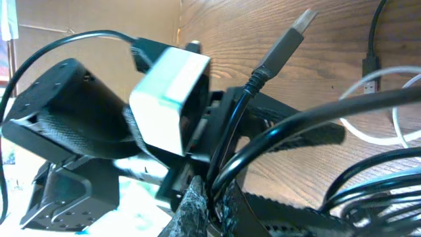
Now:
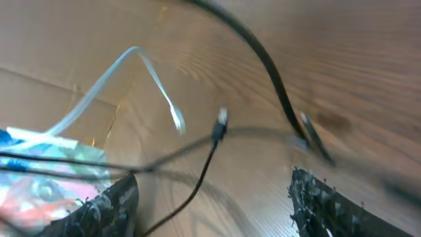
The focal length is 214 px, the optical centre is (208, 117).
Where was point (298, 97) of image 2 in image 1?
[330, 50]
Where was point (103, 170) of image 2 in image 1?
hidden
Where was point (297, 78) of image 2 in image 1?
[322, 34]
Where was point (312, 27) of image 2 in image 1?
out of view
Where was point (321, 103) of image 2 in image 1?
[355, 45]
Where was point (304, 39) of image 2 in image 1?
out of view
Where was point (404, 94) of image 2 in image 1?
out of view
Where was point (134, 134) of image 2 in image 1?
hidden
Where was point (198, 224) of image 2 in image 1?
hidden
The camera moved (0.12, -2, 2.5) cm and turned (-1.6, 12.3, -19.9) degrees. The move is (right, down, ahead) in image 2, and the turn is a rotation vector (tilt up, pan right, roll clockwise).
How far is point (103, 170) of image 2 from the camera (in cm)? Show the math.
Same point in image 1: hidden, so can't triangulate
Depth ~ 101.0 cm
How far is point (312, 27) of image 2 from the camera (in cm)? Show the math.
Same point in image 1: out of view, so can't triangulate
Depth ~ 30.2 cm
